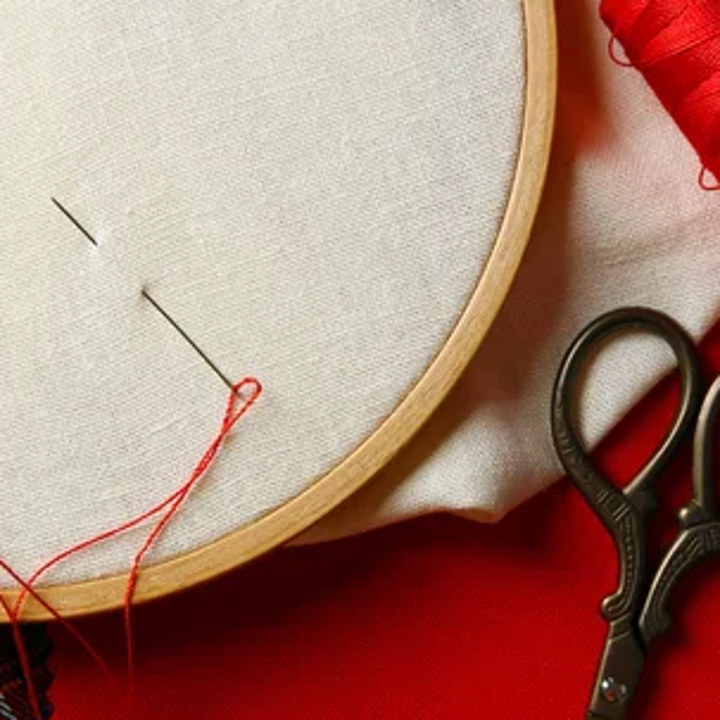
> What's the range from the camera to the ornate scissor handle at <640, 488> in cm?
43.9
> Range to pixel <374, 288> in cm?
41.5
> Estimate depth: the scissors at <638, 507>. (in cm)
43.9
